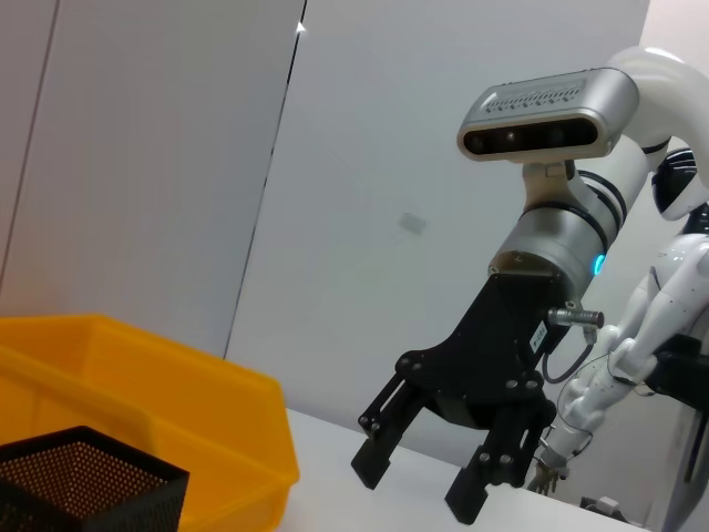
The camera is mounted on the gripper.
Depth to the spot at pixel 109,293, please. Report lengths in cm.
roughly 61.2 centimetres
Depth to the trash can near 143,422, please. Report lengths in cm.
roughly 36.7 centimetres
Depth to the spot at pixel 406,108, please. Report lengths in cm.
roughly 82.0 centimetres
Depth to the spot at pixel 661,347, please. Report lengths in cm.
roughly 191.5 centimetres
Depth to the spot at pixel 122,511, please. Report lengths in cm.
roughly 28.6 centimetres
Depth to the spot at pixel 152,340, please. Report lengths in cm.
roughly 53.8 centimetres
